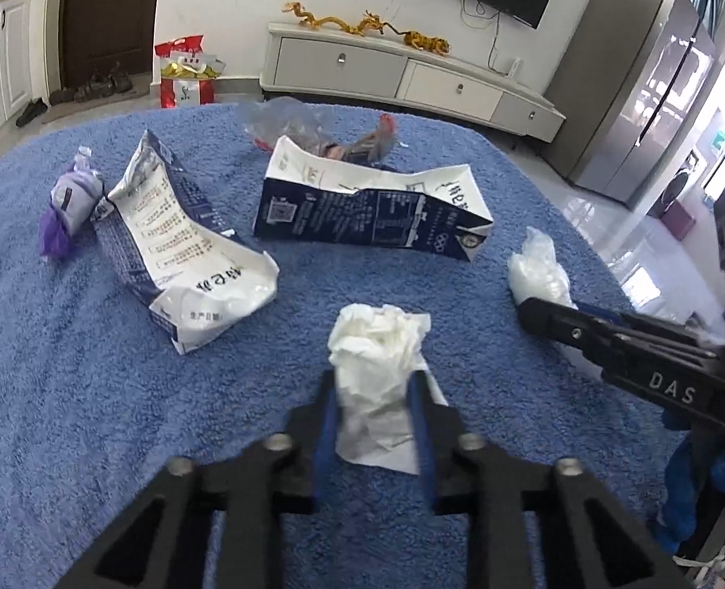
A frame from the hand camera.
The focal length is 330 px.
(1) I want to know how far the surface at [553, 101] is from the camera. (in centimeters) Answer in JSON.
Solution: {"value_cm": 167}
(2) Taking the surface at [636, 278] as the reference, how far behind it is the surface at [563, 154] in depth? (in centimeters) Answer in JSON.
Solution: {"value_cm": 44}
(3) distance from camera to the surface at [155, 455]? (in centimeters) Answer in JSON.
Solution: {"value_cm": 9}
(4) Can you see whether the surface at [505, 229] or the surface at [620, 423] is farther from the camera? Answer in JSON.
Solution: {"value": "surface at [505, 229]"}
(5) How far is the surface at [586, 91] from me, looking through this camera? (in centimeters) Answer in JSON.
Solution: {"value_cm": 140}
